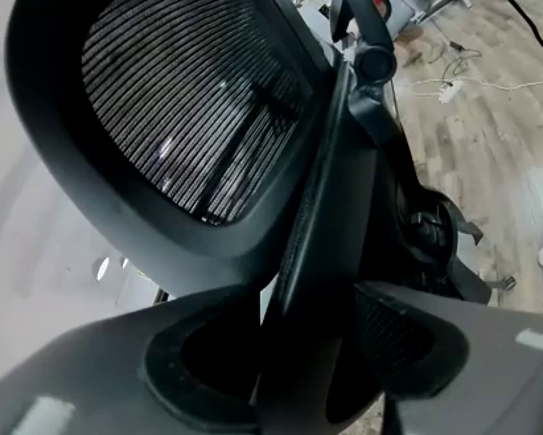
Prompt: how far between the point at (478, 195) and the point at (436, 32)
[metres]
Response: Best guess: 2.159 m.

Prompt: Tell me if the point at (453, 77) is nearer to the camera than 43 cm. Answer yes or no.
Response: no

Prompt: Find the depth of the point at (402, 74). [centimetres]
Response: The point at (402, 74) sits about 152.1 cm away.

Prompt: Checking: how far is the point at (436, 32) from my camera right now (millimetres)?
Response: Roughly 1153 mm.

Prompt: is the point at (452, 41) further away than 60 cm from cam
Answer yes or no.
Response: yes

